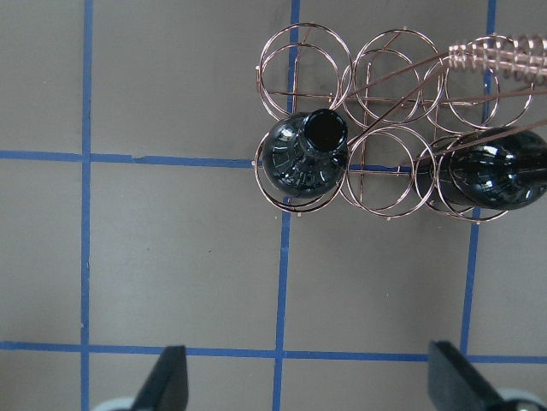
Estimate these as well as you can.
The distance from the camera to the surface at (213, 297) comes out to 49.5 cm.
The depth of the surface at (13, 268) is 48.4 cm.
The surface at (429, 34) is at a depth of 47.5 cm.
The distance from the surface at (285, 79) to the surface at (373, 102) is 11.1 cm.
